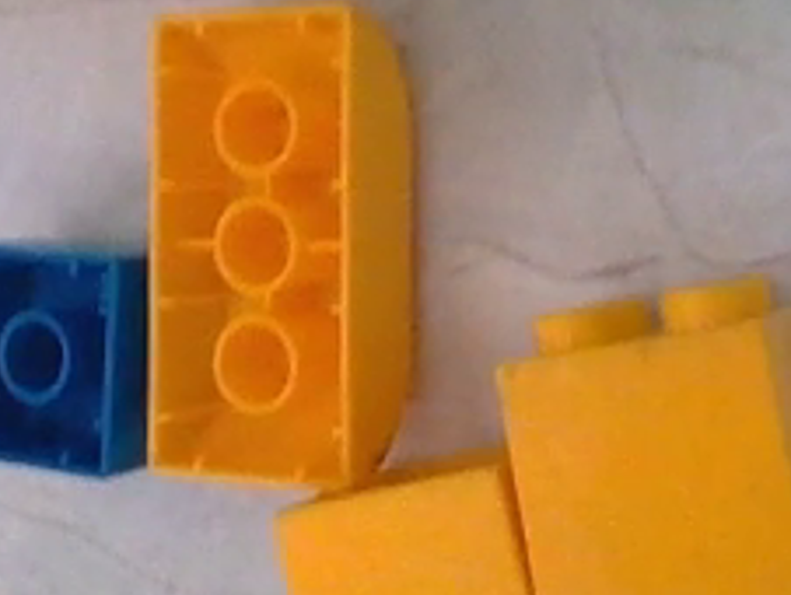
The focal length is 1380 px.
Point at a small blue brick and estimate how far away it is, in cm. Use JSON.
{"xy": [40, 320], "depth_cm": 19.9}
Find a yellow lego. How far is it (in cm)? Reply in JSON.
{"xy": [677, 460], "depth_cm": 15.1}
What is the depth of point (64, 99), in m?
0.226
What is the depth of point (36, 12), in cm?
22.9
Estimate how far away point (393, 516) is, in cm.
16.5
